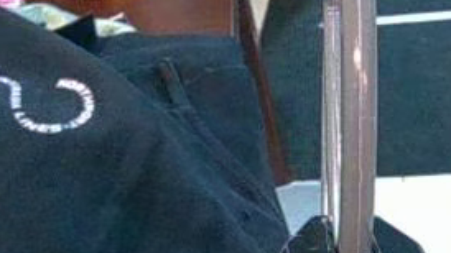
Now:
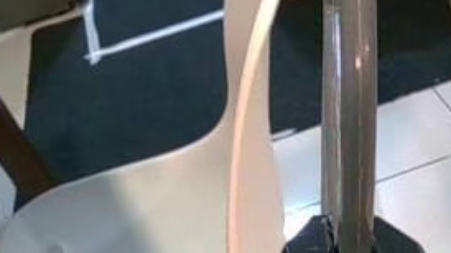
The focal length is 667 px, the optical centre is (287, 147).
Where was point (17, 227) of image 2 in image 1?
hidden
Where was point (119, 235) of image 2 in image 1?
out of view
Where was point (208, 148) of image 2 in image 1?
out of view
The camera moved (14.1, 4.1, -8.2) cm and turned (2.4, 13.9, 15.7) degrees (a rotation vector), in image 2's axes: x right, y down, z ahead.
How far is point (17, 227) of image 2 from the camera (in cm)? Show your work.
Match in image 1: hidden, so can't triangulate
Depth ~ 83.4 cm
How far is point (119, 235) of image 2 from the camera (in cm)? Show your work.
Match in image 1: out of view, so can't triangulate
Depth ~ 78.8 cm
